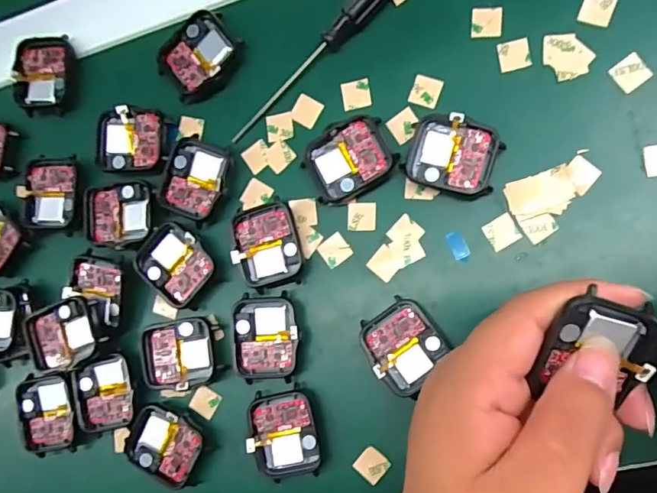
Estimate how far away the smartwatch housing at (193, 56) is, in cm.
27.0
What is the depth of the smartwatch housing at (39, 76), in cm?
28.7
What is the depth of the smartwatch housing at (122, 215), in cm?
27.3
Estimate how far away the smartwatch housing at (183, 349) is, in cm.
26.4
